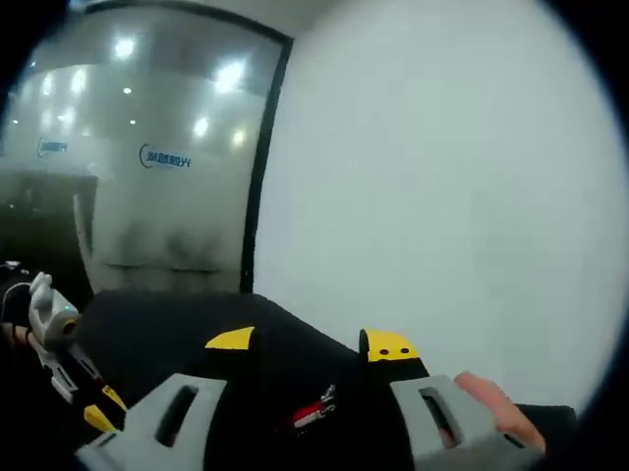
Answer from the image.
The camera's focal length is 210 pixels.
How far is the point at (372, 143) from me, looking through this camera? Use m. That's 0.484 m.
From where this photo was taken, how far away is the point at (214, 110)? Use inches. About 30.1 in from the camera.
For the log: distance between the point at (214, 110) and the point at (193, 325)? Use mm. Looks like 889 mm.
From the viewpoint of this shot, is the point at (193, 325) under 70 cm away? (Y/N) Y
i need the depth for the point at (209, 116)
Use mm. Maybe 756 mm.
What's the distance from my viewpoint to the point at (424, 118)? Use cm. It's roughly 37.3 cm from the lens.
